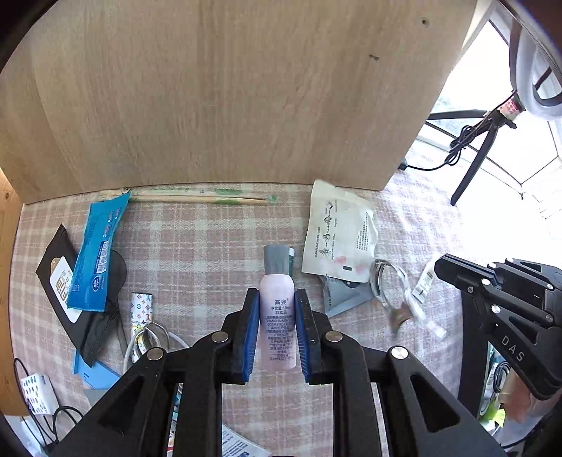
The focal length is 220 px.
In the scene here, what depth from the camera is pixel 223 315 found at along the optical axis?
188 mm

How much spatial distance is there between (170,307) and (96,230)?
0.367ft

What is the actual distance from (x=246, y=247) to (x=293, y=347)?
0.398 ft

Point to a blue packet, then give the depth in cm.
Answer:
(95, 253), 15.1 cm

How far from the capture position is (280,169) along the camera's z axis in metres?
0.220

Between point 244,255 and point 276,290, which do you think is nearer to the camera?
point 276,290

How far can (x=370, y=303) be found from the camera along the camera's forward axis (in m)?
0.212

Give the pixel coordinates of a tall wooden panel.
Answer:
[228, 91]

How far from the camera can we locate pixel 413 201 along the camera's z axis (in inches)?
10.59

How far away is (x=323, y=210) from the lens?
0.233 metres

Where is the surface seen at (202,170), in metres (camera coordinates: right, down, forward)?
(-0.077, -0.069, 0.206)

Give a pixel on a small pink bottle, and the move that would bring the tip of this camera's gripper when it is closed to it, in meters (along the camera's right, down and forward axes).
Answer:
(278, 316), offset (0.000, 0.008, -0.021)

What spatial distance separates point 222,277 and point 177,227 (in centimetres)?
7.0

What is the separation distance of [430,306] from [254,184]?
270mm

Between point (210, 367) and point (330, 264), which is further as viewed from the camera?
point (330, 264)

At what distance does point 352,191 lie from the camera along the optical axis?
0.831ft

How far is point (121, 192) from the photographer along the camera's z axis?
19.6 centimetres

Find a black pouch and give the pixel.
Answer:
(63,281)

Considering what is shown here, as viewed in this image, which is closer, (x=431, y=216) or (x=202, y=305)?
(x=202, y=305)

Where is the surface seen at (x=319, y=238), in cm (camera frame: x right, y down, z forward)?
(4.4, 0.1, 22.5)

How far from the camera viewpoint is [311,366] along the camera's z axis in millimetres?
67
